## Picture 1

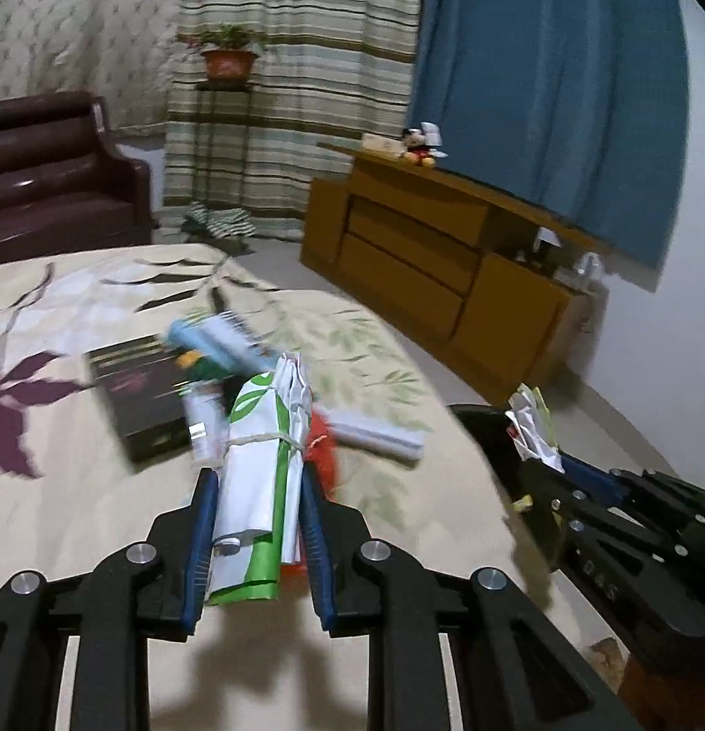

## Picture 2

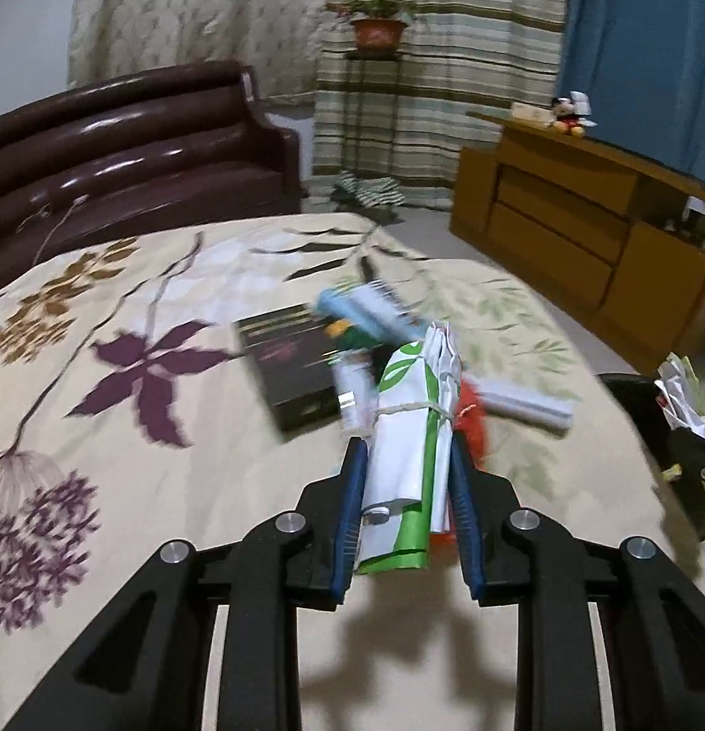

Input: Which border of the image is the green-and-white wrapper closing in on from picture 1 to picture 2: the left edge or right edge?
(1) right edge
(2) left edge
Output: 1
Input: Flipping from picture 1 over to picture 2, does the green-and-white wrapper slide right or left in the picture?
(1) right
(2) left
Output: 1
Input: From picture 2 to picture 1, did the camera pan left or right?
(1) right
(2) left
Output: 1
